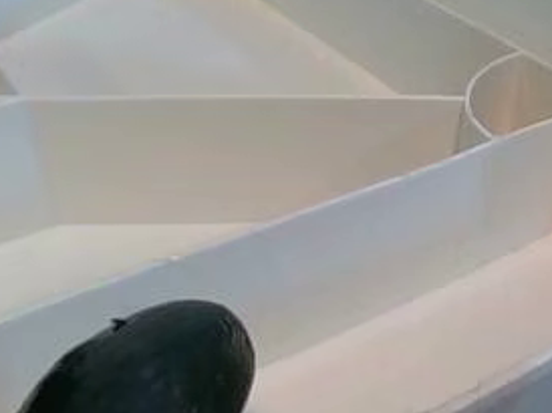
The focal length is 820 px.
[request] between the point at (534, 385) and the point at (460, 55) which is further from camera
[reply] the point at (460, 55)
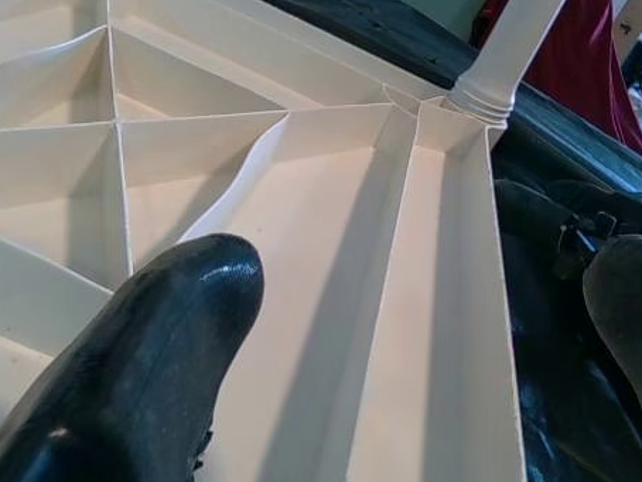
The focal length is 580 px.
[request] between the point at (471, 184) and the point at (16, 318) which is further from camera
[reply] the point at (471, 184)
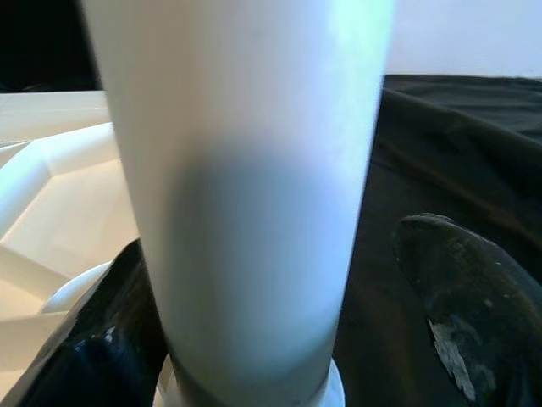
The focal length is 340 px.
[request] between the point at (66, 229) and the point at (332, 210) which is further from camera
[reply] the point at (66, 229)
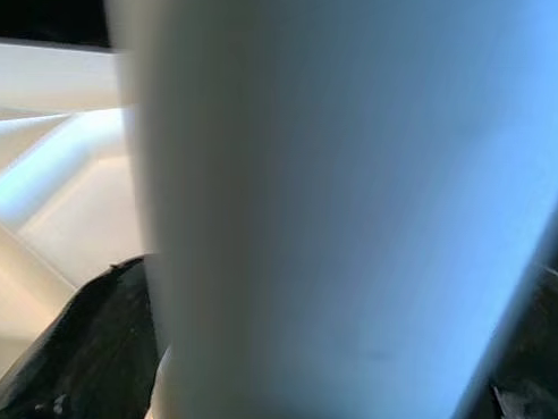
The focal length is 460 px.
[request] between the point at (49, 122) and the point at (127, 401) which is further from camera
[reply] the point at (49, 122)
